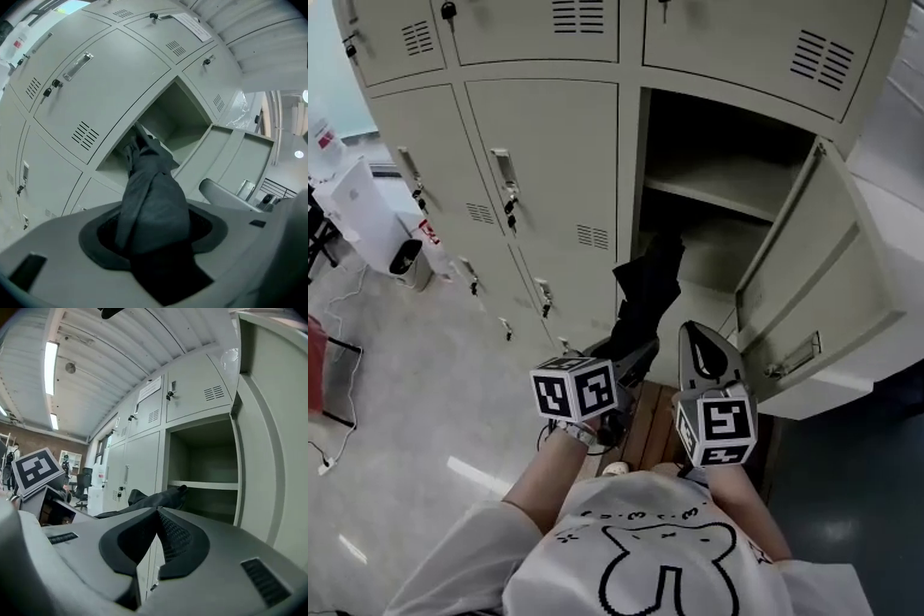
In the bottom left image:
How far off is the spot at pixel (173,454) from whoever took this picture? Answer: 407 mm.
The umbrella at pixel (152,500) is how far from the locker at pixel (206,466)? Answer: 554 mm.
Does the locker at pixel (206,466) appear closer to the camera than the umbrella at pixel (152,500) in this picture? Yes or no? Answer: No.
Check which of the spot at pixel (177,419) and the spot at pixel (227,453) is farther from the camera. Answer: The spot at pixel (227,453).
camera to the spot at pixel (88,474) distance pls Answer: 2149 mm.
